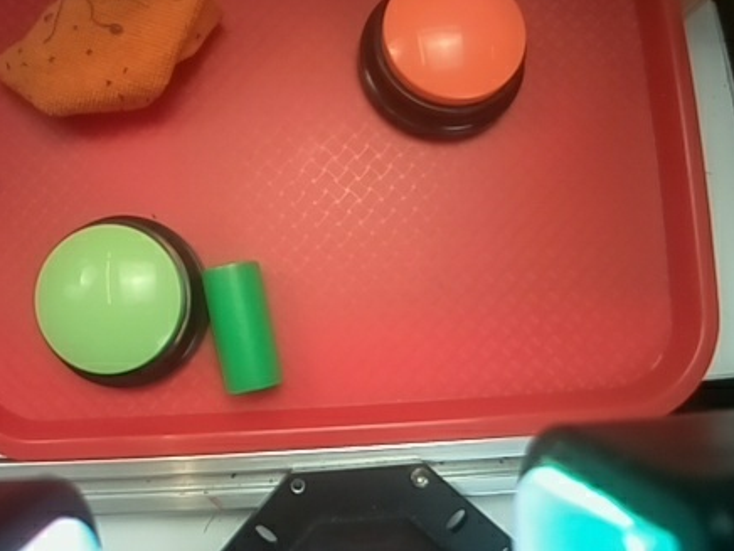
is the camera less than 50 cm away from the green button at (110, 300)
Yep
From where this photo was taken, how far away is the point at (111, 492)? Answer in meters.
0.260 m
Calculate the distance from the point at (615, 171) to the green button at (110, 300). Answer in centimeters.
26.7 cm
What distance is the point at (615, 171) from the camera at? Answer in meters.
0.309 m
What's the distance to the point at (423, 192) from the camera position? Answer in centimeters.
29.6 cm
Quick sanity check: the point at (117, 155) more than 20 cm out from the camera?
Yep
